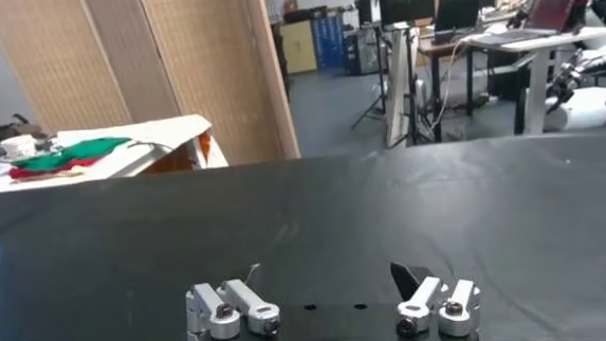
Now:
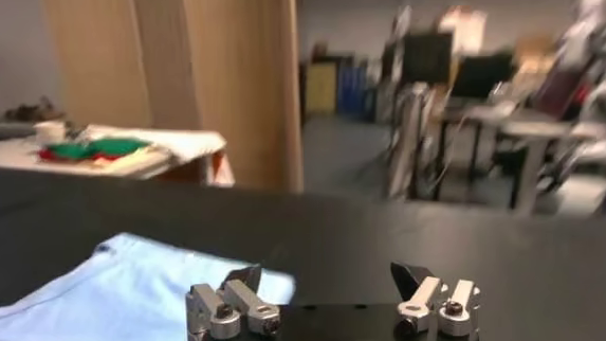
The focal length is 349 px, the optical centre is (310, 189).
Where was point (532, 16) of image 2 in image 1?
out of view
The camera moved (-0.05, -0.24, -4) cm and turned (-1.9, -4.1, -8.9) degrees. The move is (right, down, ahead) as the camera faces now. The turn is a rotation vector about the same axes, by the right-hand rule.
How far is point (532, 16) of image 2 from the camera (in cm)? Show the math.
Same point in image 1: out of view, so can't triangulate
Depth by eye ≈ 323.7 cm
